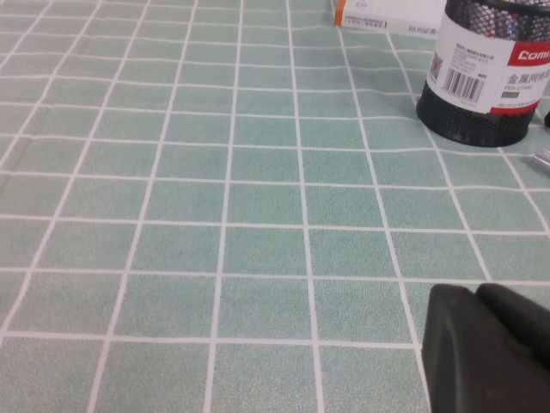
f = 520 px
Q: Tell me the distance between the camera and the pen holder. Tell me briefly.
A: Looks like 35.6cm.
